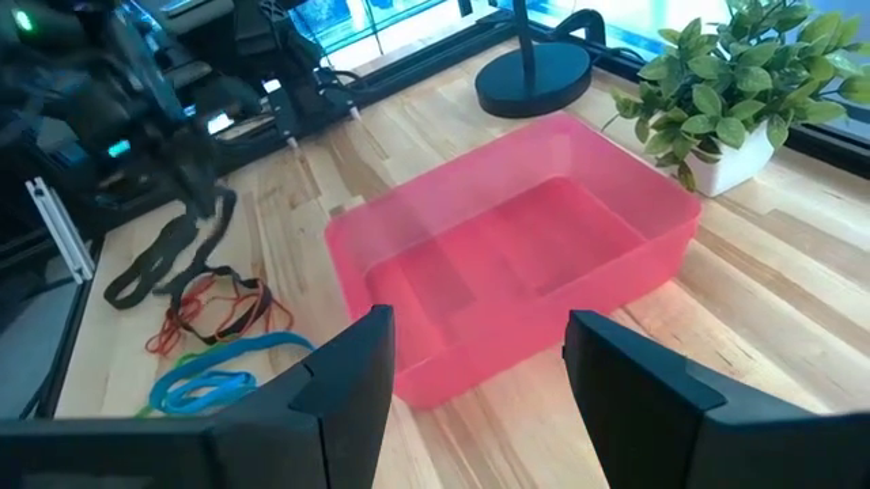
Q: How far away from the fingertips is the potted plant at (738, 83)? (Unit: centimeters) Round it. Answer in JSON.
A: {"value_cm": 29}
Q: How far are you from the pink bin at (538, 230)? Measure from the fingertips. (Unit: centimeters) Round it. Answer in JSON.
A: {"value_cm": 32}
